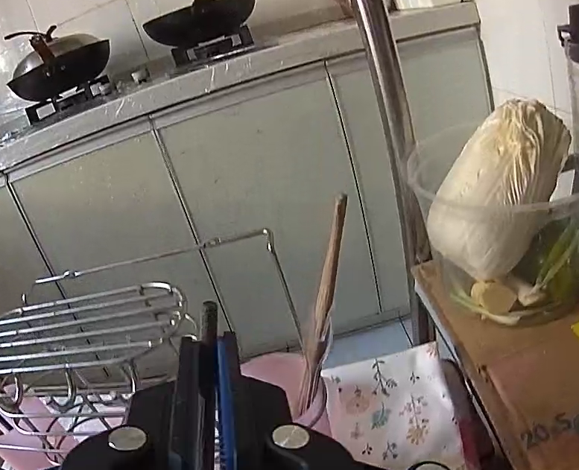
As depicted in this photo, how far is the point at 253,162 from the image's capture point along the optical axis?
1.01 m

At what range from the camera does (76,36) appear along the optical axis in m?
1.07

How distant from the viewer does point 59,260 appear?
3.447ft

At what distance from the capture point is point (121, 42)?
4.440 feet

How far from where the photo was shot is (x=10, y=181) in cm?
94.8

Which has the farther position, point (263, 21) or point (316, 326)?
point (263, 21)

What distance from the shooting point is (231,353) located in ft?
0.35

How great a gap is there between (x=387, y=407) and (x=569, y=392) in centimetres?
18.0

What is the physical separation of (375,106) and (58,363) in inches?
35.30

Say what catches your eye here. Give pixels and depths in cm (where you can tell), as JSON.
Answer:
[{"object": "wire rack", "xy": [77, 328]}, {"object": "pink cup", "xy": [311, 398], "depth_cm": 25.0}, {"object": "metal shelf post", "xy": [381, 72], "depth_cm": 49.5}, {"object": "thin dark chopstick", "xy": [205, 469]}, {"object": "cabbage", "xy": [494, 186], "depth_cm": 41.7}]

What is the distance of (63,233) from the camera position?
102.2 centimetres

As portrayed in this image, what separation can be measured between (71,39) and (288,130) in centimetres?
64.8

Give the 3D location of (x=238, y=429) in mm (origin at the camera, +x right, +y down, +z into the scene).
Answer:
(-9, 37, 82)

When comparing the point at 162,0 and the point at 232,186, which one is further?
the point at 162,0

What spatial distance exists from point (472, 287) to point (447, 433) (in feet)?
0.56

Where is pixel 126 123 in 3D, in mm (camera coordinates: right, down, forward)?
(-349, -245, 932)

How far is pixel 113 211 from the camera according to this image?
101.2 centimetres

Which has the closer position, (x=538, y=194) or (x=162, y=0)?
(x=538, y=194)
